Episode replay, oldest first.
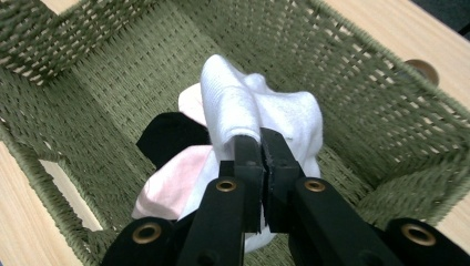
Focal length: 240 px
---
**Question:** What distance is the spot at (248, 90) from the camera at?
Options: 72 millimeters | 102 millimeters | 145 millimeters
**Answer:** 145 millimeters

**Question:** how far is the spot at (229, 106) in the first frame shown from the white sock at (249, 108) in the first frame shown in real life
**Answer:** 10 millimeters

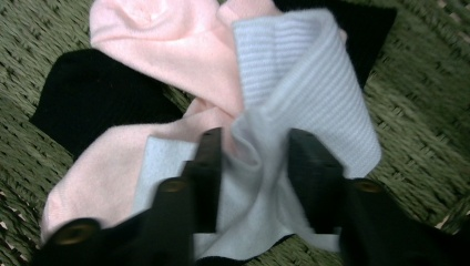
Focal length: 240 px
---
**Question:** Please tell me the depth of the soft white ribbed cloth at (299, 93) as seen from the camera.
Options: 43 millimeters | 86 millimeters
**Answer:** 86 millimeters

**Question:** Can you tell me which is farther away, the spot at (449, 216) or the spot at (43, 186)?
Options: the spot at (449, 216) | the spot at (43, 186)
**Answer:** the spot at (43, 186)

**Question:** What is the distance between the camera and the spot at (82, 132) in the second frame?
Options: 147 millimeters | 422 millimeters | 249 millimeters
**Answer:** 147 millimeters

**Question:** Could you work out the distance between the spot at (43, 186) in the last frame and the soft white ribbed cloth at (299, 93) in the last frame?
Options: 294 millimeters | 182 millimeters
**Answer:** 182 millimeters

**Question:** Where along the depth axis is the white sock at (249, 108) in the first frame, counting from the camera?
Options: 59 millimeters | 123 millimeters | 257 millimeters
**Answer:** 123 millimeters

